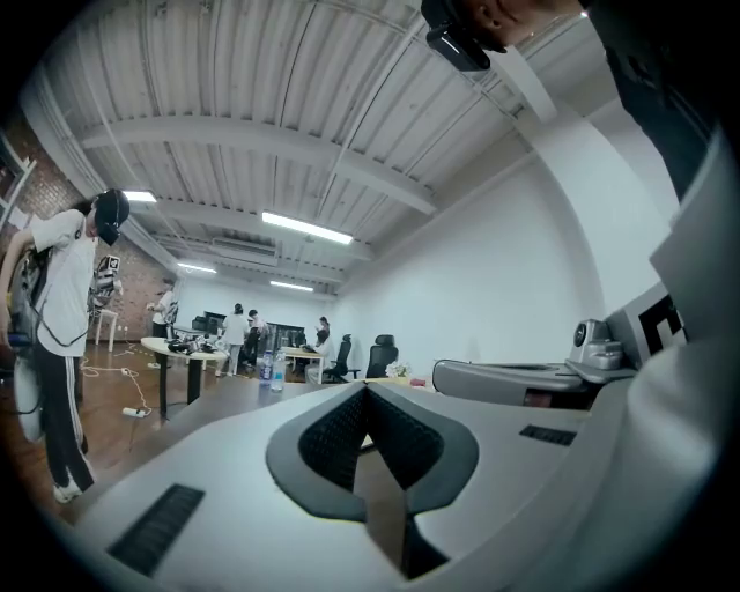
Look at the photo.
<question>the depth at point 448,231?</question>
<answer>Around 210 cm.</answer>
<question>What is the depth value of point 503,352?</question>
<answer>Around 131 cm.</answer>
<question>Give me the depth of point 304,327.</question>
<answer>Around 515 cm.</answer>
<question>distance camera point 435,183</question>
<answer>Around 205 cm.</answer>
